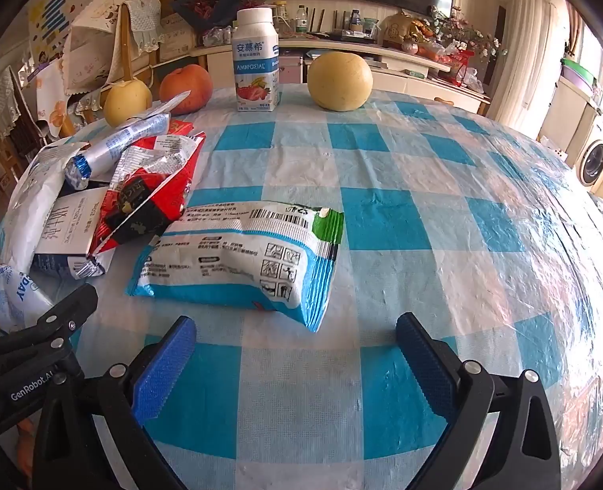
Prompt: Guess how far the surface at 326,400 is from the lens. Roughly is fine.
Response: 9 centimetres.

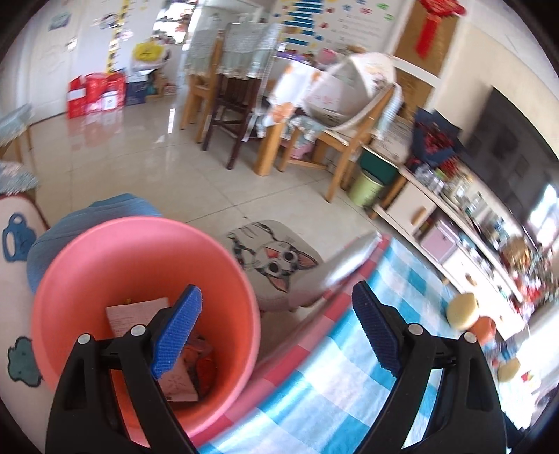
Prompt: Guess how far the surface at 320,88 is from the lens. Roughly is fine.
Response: 105 centimetres.

